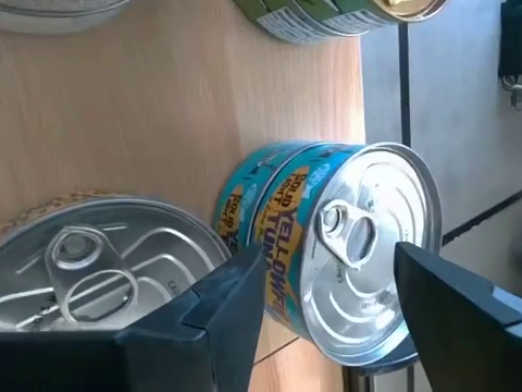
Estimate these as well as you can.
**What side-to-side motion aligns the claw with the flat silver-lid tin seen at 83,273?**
73 mm to the left.

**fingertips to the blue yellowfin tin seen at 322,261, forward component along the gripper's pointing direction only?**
8 mm.

